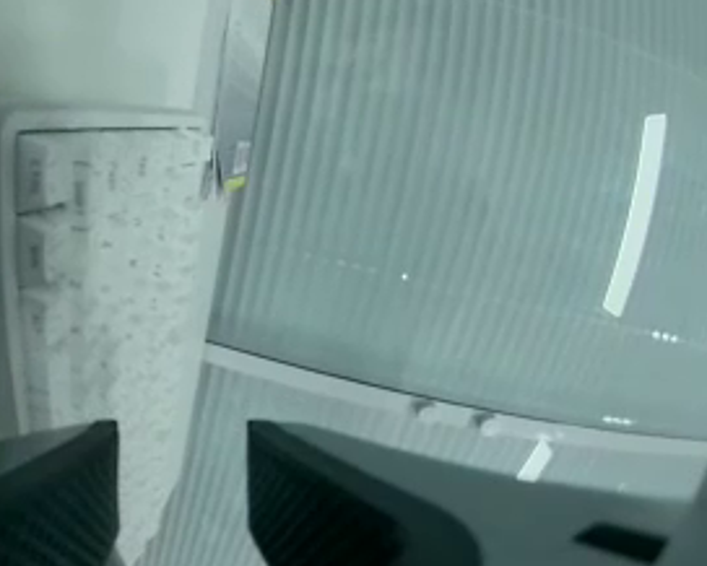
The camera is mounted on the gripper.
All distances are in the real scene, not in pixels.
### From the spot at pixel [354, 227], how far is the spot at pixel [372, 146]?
97 mm

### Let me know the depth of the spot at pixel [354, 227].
482 mm

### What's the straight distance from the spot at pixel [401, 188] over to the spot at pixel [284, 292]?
191 mm

